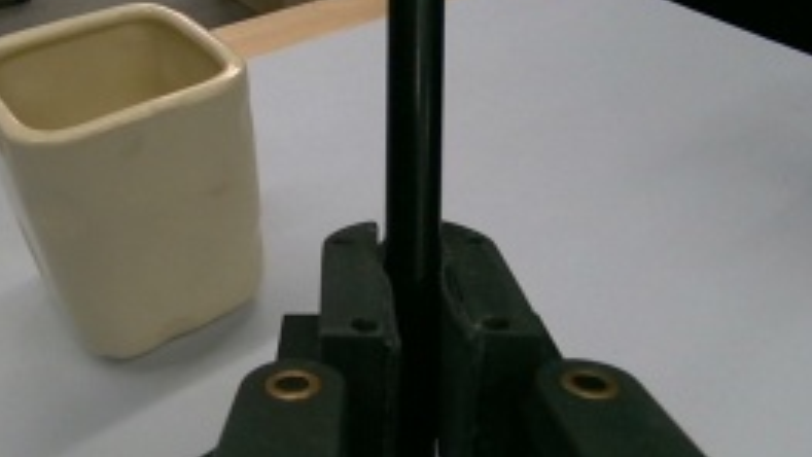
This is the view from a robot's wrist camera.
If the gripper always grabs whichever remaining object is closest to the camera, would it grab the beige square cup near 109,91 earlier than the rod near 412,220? no
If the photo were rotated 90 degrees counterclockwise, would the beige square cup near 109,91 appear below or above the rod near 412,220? below
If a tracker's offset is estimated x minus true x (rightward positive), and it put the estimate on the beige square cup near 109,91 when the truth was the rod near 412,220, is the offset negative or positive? negative
